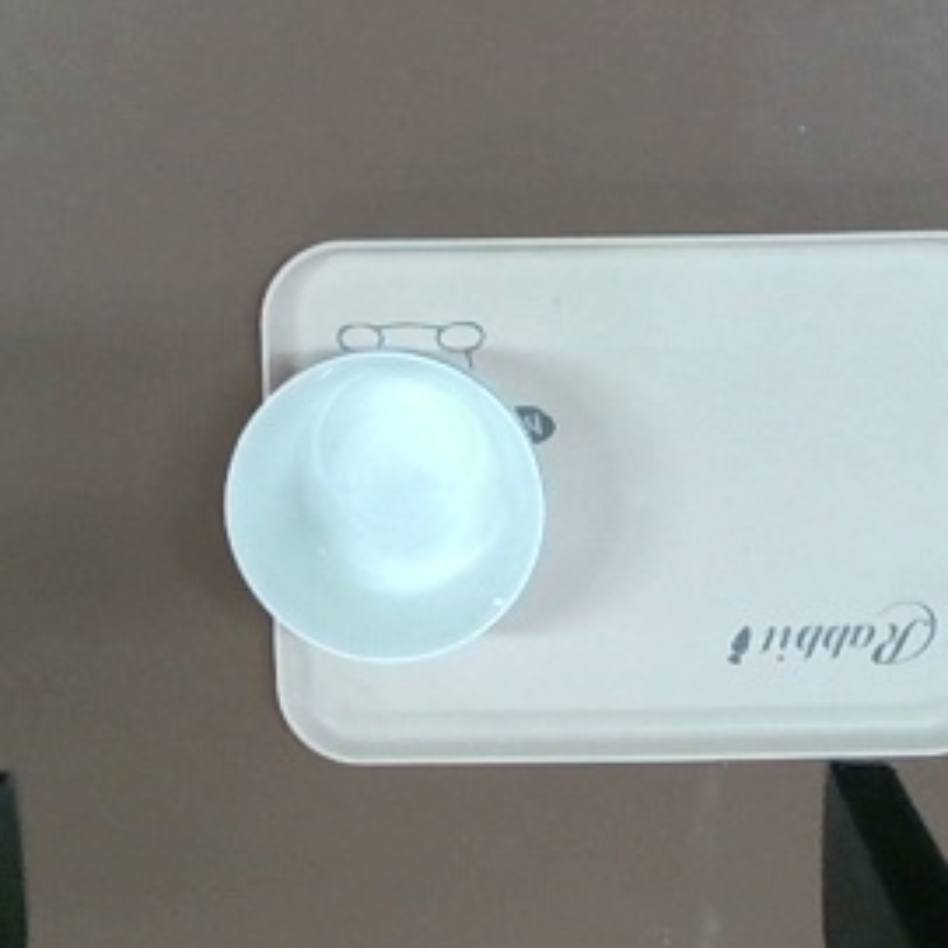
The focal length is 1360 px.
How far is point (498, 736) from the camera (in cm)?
57.2
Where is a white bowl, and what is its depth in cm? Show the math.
Location: (383, 491)
Edge pixels: (225, 505), (540, 505)
Apparent size = 540 - 225 = 315 px
Actual size ≈ 11.8 cm
Depth = focal length · actual size / apparent size = 1360 · 11.8 / 315 = 50.9 cm
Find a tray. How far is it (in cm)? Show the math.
Location: (771, 421)
Edge pixels: (640, 240), (648, 757)
Apparent size = √((648 - 640)² + (757 - 240)²) = 517 px
Actual size ≈ 21.9 cm
Depth = focal length · actual size / apparent size = 1360 · 21.9 / 517 = 57.6 cm
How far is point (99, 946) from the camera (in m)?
0.59
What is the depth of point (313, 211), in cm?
55.1
